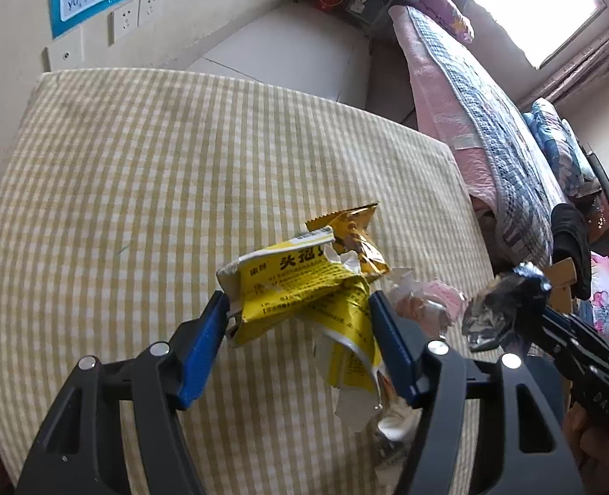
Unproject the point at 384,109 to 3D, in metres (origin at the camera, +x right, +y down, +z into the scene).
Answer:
(0.306, -0.514, 0.885)

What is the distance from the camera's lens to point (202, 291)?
0.151m

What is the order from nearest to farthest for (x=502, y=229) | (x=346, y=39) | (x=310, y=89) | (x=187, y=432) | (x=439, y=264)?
(x=187, y=432), (x=439, y=264), (x=502, y=229), (x=310, y=89), (x=346, y=39)

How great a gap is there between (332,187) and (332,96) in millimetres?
1021

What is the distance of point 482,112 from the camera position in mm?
452

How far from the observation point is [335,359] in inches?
4.41

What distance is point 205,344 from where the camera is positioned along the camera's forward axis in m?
0.086

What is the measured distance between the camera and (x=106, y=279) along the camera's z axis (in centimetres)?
12.6

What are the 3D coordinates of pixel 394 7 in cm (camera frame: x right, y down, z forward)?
(61.3, -155.9, 115.6)

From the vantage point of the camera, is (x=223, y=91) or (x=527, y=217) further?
(x=527, y=217)

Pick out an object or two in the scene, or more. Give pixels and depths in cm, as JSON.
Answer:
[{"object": "pink-white wrapper", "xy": [428, 303], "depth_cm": 17.9}, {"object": "gold wrapper", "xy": [358, 237], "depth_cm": 17.6}, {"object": "crumpled yellow packet", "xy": [301, 290], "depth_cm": 11.0}, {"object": "checked tablecloth", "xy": [127, 172], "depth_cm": 15.0}]

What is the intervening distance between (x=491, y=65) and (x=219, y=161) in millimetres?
2737

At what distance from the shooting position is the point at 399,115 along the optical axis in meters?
0.770

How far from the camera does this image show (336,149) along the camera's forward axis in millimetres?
240

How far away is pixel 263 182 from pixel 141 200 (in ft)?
0.297

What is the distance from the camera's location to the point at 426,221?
0.269 metres

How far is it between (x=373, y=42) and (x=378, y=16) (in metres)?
0.269

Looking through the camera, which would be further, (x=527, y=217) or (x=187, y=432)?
(x=527, y=217)
